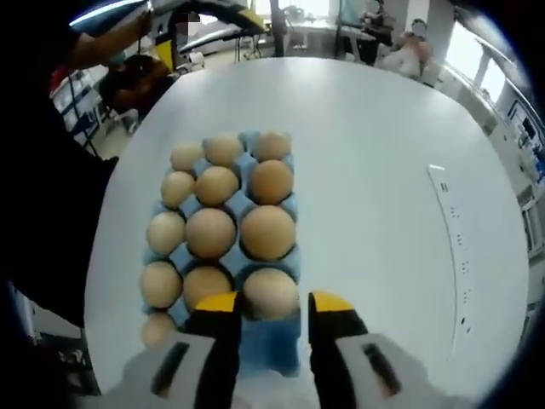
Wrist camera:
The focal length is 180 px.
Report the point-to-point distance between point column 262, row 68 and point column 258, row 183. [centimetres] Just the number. 49.6
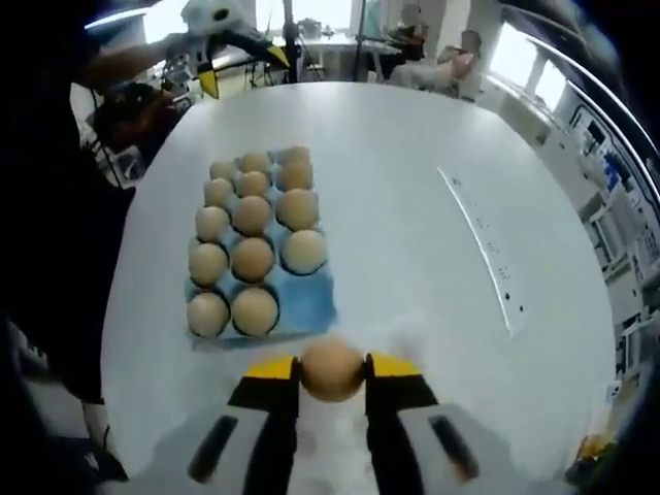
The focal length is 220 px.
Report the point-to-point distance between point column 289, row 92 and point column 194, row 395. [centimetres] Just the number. 65.3
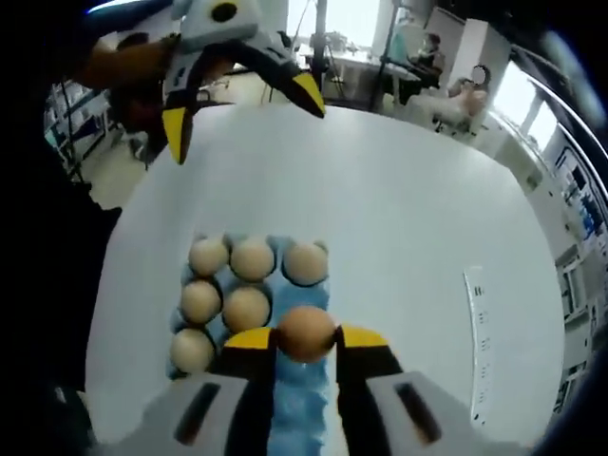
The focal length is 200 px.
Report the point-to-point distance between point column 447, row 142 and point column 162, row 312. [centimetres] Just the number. 58.4
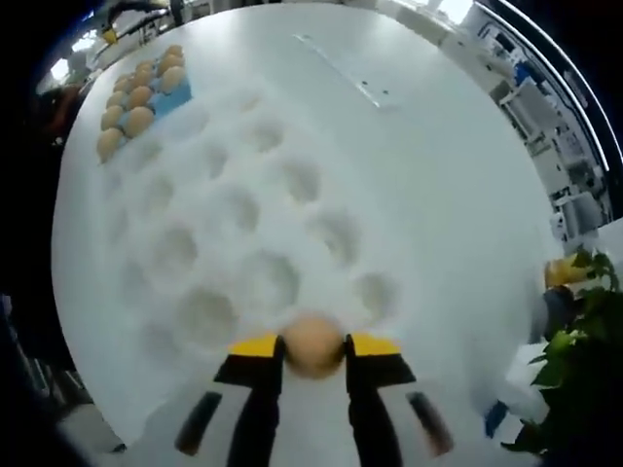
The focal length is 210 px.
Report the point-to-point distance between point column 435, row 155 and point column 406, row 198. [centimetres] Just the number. 11.6
